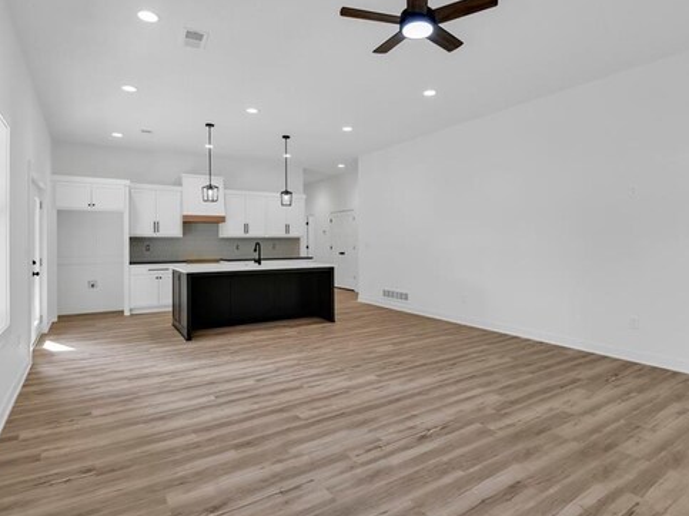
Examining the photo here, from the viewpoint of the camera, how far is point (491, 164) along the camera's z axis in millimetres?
5908

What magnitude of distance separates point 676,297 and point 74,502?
5.04 metres

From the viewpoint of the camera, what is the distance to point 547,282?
5175mm

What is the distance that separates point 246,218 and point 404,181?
3.48 metres

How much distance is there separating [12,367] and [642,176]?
6.10 metres

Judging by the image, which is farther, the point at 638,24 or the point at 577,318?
the point at 577,318

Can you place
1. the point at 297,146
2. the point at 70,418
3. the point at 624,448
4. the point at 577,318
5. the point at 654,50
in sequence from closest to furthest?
the point at 624,448
the point at 70,418
the point at 654,50
the point at 577,318
the point at 297,146

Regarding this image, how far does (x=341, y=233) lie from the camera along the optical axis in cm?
1124

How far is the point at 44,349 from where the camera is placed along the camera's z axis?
206 inches

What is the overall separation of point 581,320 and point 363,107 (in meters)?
3.88

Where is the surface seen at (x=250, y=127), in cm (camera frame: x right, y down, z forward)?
(-145, -205, 669)

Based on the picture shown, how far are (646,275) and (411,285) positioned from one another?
390 centimetres

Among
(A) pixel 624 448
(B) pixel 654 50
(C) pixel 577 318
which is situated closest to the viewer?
(A) pixel 624 448

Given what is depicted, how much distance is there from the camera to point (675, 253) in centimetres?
395

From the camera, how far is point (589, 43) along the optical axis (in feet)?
12.2

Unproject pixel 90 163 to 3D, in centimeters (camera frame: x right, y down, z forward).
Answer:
(-461, -174, 803)

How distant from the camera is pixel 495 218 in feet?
19.3

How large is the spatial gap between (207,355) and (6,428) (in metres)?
1.96

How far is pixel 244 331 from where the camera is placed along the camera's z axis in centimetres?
610

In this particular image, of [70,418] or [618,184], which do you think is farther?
[618,184]

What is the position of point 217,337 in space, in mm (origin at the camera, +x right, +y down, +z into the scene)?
(-1677, 1058, 5773)

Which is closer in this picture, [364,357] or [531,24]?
[531,24]

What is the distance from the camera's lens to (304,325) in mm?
6422
